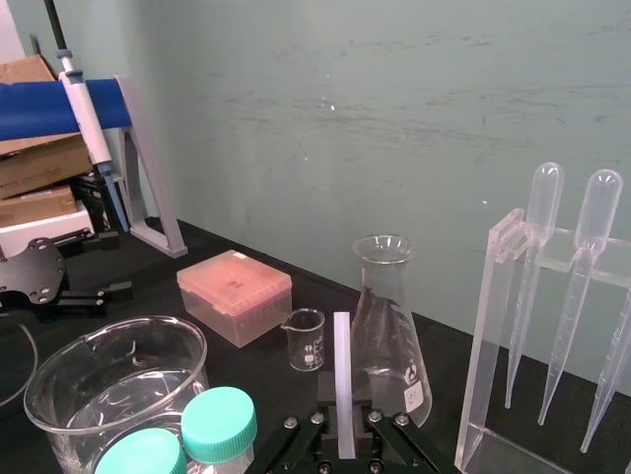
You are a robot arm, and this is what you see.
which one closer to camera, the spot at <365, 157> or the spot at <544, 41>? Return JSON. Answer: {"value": "spot at <544, 41>"}
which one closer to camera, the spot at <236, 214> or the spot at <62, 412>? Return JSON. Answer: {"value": "spot at <62, 412>"}
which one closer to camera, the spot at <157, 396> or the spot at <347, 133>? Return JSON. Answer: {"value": "spot at <157, 396>"}
